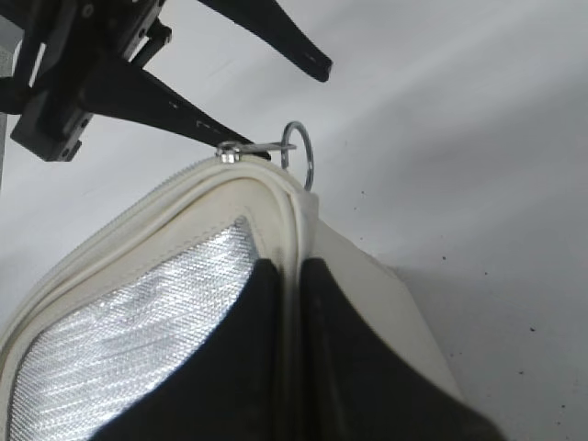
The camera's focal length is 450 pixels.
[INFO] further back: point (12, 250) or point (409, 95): point (12, 250)
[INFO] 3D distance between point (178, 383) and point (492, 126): 23.3 cm
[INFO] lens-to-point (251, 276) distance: 10.7 cm
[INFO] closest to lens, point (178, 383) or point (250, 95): point (178, 383)
